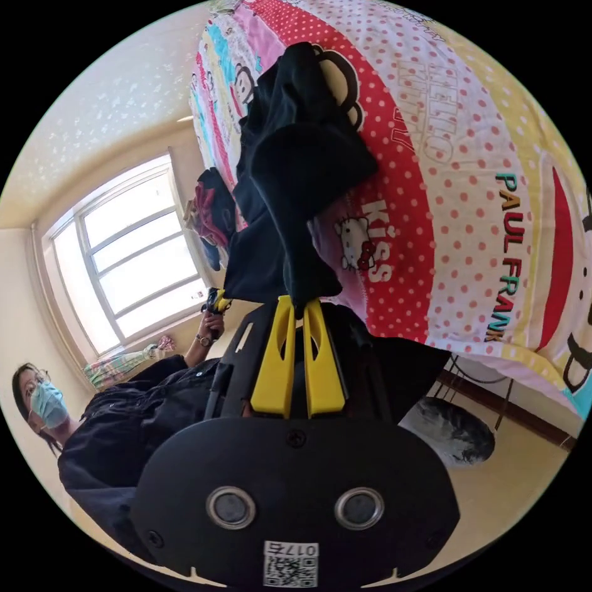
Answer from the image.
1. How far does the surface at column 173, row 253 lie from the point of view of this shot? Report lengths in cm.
Depth: 146 cm.
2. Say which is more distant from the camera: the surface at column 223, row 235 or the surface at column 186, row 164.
I think the surface at column 186, row 164.
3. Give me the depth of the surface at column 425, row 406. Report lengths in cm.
I'd estimate 32 cm.
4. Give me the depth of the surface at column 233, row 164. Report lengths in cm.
Looks like 50 cm.
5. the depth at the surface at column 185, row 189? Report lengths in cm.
Roughly 122 cm from the viewpoint.
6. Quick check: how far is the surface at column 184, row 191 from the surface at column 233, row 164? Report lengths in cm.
Just about 114 cm.
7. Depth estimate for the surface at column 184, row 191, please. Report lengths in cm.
Looks like 122 cm.
